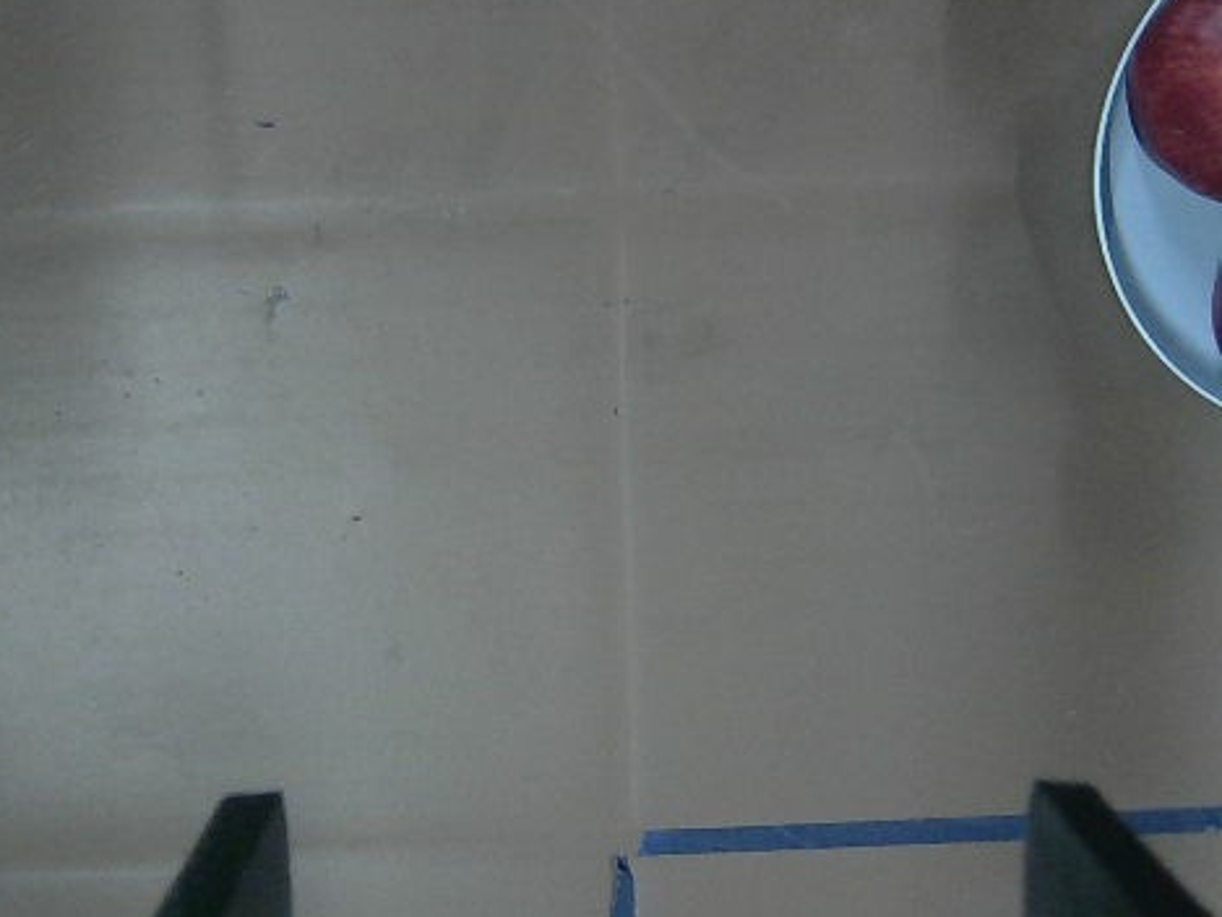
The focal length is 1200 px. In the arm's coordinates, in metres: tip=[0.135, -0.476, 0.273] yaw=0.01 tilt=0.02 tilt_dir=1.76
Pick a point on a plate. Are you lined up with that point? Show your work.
Plate: pixel (1165, 235)
Spot straight below the gripper: (600, 485)
Gap right in the picture ≈ 0.194 m
Gap up in the picture ≈ 0.084 m
Picture right, in the arm's axes = (cos(yaw), sin(yaw)) = (cos(0.01), sin(0.01)) = (1.000, 0.010)
Picture up, in the arm's axes = (-sin(yaw), cos(yaw)) = (-0.010, 1.000)
Move = gap right · picture right + gap up · picture up = 0.194 · (1.000, 0.010) + 0.084 · (-0.010, 1.000) = (0.193, 0.086) m
Target = tip + move = (0.135, -0.476) + (0.193, 0.086) = (0.328, -0.390) m
Length of the move = √(0.193² + 0.086²) = 0.211 m
Lined up (within 0.02 m)? 0.211 ≥ 0.02, so no
